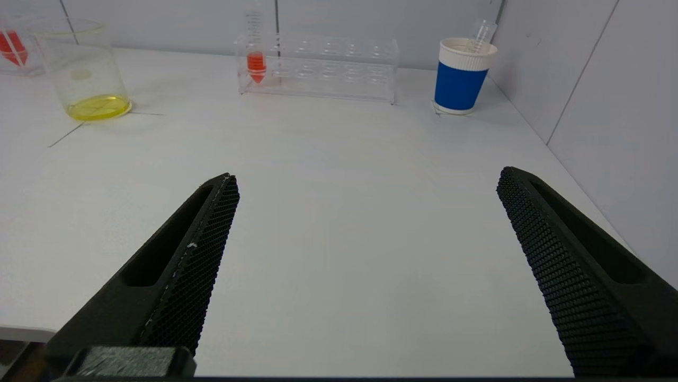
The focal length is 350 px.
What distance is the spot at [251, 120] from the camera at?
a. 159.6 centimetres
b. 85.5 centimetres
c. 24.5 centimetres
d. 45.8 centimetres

d. 45.8 centimetres

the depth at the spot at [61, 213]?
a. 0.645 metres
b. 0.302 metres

b. 0.302 metres

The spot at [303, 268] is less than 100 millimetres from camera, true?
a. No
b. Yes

a. No

